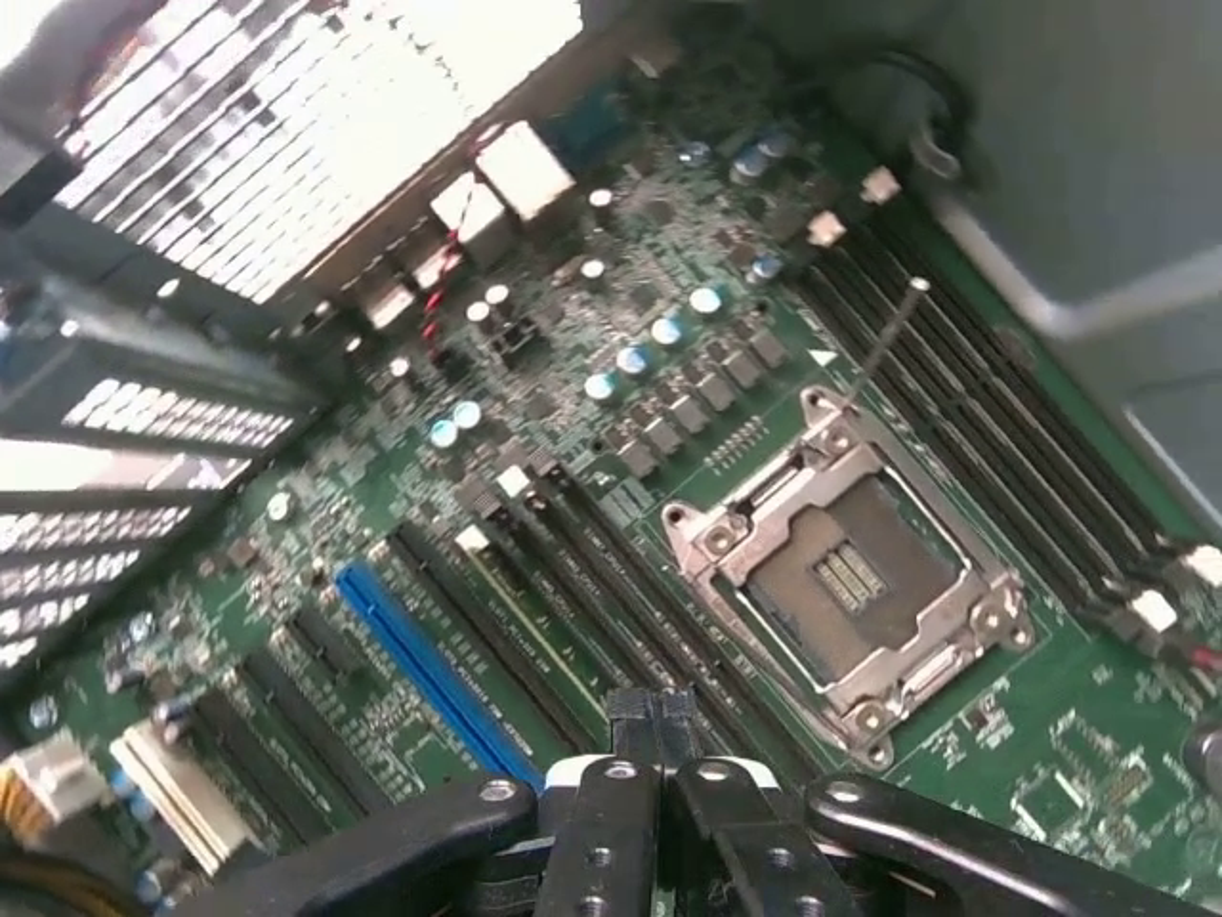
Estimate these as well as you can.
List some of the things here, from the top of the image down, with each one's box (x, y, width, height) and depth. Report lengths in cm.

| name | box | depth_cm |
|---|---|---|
| red wire | [69, 0, 99, 132] | 11.3 |
| gray metal computer case | [756, 0, 466, 529] | 18.3 |
| green motherboard | [25, 36, 1197, 866] | 22.6 |
| red wire | [422, 128, 80, 233] | 22.1 |
| black memory slot | [871, 203, 305, 353] | 23.1 |
| black memory slot | [842, 227, 306, 348] | 22.7 |
| black memory slot | [821, 250, 302, 344] | 22.7 |
| black memory slot | [804, 266, 288, 343] | 22.6 |
| silver CPU socket | [663, 388, 372, 380] | 22.8 |
| black memory slot | [537, 464, 286, 321] | 23.0 |
| black memory slot | [525, 495, 233, 262] | 22.6 |
| black memory slot | [487, 506, 177, 182] | 22.7 |
| black memory slot | [388, 523, 215, 232] | 22.4 |
| black memory slot | [479, 531, 161, 159] | 23.1 |
| blue expansion slot | [336, 562, 208, 229] | 22.3 |
| black memory slot | [284, 606, 83, 72] | 22.6 |
| red wire | [1188, 646, 34, 26] | 20.4 |
| black memory slot | [239, 650, 152, 166] | 22.5 |
| black memory slot | [193, 690, 137, 154] | 22.7 |

